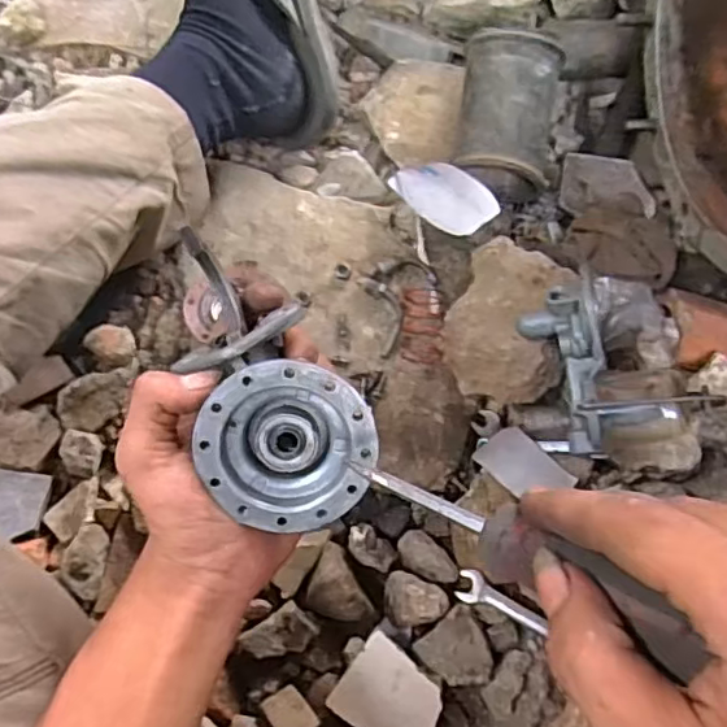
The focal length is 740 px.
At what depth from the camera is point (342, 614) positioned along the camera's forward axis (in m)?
0.544

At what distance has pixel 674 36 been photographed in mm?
538

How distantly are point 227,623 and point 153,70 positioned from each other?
40.1cm

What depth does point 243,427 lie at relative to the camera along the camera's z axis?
330mm

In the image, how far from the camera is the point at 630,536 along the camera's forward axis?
7.64 inches

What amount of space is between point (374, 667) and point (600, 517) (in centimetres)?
36.5

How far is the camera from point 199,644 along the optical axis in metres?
0.326

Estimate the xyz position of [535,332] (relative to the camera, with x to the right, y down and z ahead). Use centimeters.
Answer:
(12.6, -2.2, 54.4)

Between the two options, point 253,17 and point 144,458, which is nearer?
point 144,458

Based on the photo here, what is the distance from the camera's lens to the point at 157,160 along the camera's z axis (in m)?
0.513

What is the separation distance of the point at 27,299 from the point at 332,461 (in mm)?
224

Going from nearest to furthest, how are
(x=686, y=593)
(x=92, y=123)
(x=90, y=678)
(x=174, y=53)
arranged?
(x=686, y=593) → (x=90, y=678) → (x=92, y=123) → (x=174, y=53)

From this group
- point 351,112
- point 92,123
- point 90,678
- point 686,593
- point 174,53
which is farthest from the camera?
point 351,112

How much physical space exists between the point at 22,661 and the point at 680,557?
0.291 m

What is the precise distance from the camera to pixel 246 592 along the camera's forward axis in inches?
13.41

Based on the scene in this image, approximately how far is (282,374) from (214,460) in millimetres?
49

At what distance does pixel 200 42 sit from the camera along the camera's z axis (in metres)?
0.558

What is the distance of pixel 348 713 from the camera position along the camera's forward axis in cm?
51.8

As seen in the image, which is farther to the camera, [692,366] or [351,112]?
[351,112]

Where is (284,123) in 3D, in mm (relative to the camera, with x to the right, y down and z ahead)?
(-64, -196, 607)

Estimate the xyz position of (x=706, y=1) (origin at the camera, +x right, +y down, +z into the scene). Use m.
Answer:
(0.233, -0.245, 0.503)

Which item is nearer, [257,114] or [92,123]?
[92,123]

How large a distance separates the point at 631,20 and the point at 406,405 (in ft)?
1.086
